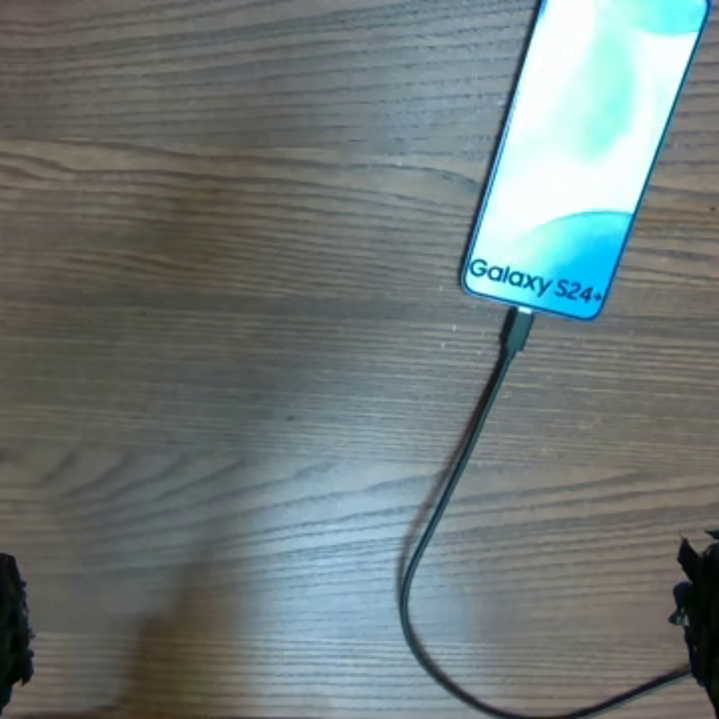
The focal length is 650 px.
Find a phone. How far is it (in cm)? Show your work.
Location: (610, 46)
Endpoints: (507, 122), (653, 165)
Apparent size = sqrt((653 - 507)**2 + (165 - 122)**2) = 152 px
Real size ~ 7.4 cm
Depth = focal length * real size / apparent size = 650 * 7.4 / 152 = 31.6 cm
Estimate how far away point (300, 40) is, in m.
0.299
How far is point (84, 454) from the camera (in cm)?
35.8
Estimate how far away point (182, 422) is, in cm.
35.4
